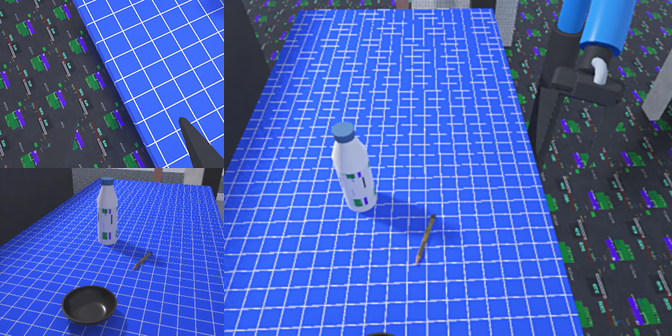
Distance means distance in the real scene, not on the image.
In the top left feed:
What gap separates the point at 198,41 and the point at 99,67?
2.316 feet

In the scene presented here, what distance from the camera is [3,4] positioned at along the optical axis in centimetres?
96.9

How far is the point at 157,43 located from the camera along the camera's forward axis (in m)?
0.217

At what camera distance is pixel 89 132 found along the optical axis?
0.845 meters

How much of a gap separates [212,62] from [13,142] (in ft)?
3.017

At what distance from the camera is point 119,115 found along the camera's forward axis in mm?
856

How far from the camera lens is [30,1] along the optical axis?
0.971m

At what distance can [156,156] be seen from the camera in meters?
0.194

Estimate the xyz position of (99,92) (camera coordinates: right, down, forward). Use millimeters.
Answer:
(-61, 41, 877)

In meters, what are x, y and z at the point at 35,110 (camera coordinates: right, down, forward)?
(-0.377, 0.129, 0.867)

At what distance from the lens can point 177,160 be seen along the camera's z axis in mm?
193

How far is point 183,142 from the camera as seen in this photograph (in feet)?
0.644

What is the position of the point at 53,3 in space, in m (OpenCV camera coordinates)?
(-0.327, -0.451, 0.966)

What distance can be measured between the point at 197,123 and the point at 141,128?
0.067 m

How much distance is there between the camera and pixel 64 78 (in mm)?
892

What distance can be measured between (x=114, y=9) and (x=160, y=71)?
0.333 ft
